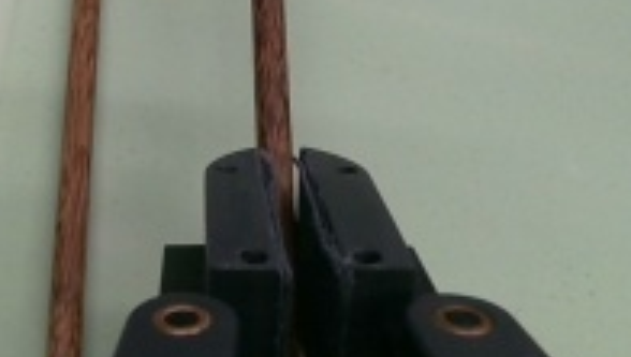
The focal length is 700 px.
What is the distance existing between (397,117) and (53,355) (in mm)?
102

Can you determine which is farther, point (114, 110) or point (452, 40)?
point (452, 40)

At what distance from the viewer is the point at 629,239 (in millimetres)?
179

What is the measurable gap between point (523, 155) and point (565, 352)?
53mm

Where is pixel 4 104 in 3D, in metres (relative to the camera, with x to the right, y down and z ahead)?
(-0.064, -0.015, 0.137)

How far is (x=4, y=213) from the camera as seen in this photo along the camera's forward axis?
0.122 metres

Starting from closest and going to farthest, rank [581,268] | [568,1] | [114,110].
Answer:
[114,110], [581,268], [568,1]

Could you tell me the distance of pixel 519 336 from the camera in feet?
0.238

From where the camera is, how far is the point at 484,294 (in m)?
0.153

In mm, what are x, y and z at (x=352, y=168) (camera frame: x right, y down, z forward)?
(5, -1, 99)

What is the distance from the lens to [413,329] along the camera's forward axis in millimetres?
73

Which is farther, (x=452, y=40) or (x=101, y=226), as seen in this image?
(x=452, y=40)

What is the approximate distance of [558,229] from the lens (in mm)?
172

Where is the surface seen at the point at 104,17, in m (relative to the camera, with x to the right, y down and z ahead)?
(-0.051, -0.039, 0.162)

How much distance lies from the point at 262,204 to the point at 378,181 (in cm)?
7.5

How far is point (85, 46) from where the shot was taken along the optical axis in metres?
0.148

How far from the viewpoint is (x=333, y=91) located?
0.572 feet

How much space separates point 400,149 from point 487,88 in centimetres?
4.1

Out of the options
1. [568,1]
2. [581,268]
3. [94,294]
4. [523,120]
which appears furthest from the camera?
[568,1]

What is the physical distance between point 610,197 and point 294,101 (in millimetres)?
83

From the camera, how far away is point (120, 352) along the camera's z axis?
0.212 feet

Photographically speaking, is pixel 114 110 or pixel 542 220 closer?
pixel 114 110
